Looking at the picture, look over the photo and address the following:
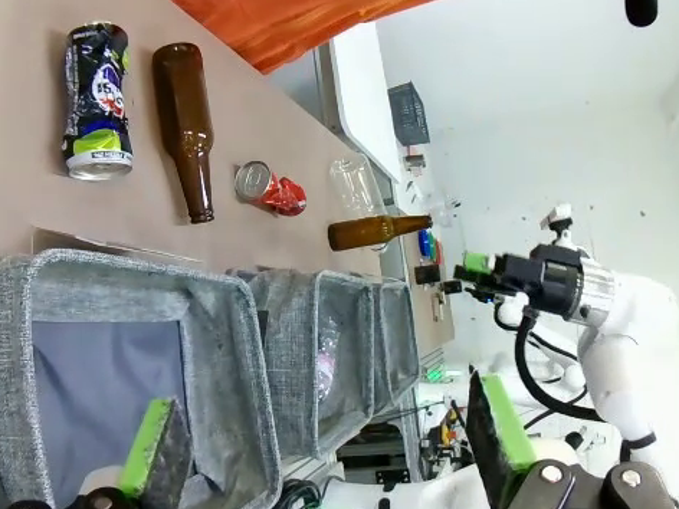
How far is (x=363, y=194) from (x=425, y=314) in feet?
4.190

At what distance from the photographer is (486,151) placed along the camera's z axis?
146.41 inches

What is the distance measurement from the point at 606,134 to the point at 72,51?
3815 mm

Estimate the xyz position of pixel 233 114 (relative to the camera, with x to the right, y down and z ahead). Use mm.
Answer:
(-143, -193, 685)

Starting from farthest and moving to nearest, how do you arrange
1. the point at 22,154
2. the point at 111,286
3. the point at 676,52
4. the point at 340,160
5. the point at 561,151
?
the point at 561,151 > the point at 676,52 > the point at 340,160 > the point at 111,286 > the point at 22,154

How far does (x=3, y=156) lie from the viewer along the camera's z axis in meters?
0.326

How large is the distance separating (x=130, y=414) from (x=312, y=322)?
0.735 ft

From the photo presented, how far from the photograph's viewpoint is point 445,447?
2.317 metres

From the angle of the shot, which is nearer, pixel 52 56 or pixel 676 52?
pixel 52 56

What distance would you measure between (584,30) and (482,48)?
61.2cm

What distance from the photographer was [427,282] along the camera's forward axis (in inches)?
94.14

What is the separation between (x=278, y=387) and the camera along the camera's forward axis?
556mm

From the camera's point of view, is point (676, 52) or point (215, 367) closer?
point (215, 367)

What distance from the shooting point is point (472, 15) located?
2472 mm

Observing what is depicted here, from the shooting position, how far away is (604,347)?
0.661m

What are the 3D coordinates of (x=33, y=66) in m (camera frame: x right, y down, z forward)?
(-0.250, -0.157, 0.358)

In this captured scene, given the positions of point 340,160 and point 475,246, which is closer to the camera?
point 340,160

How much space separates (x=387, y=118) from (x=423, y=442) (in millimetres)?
1361

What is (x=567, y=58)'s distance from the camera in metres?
2.806

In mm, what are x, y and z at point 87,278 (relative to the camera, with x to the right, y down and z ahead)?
(-196, 18, 372)

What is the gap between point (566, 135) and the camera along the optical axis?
3520 millimetres

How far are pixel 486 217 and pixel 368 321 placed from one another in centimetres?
306.8

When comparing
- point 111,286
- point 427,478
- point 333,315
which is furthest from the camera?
point 427,478
